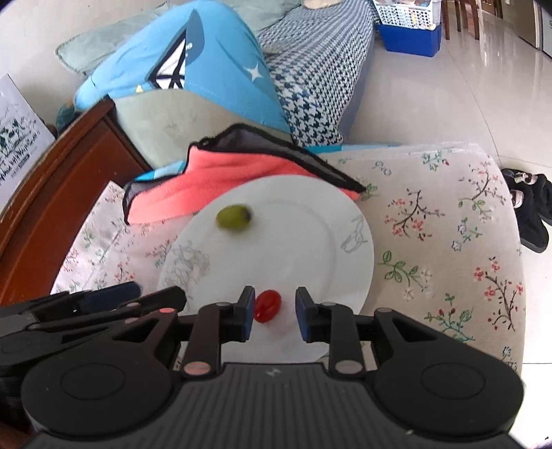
> am i right that the surface at <85, 102> is further from camera than the surface at <177, 78>
yes
> checking depth order, the surface at <272, 68> or the surface at <386, 68> nearer the camera?
It's the surface at <272, 68>.
> what depth is the surface at <144, 114> at
Around 37.0 centimetres.
> What is the depth value of the surface at <415, 79>?
92.1 centimetres.
